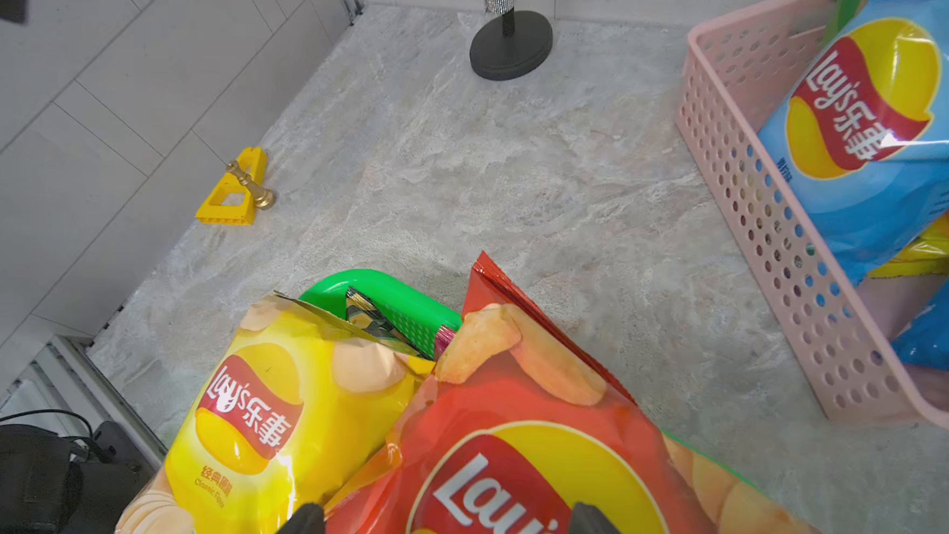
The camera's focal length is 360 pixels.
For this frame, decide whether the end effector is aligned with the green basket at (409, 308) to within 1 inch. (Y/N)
N
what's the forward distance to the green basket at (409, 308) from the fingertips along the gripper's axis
19.3 centimetres
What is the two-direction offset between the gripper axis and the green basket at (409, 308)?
left: 3.1 centimetres, then down: 3.6 centimetres
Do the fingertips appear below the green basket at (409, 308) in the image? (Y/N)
Y
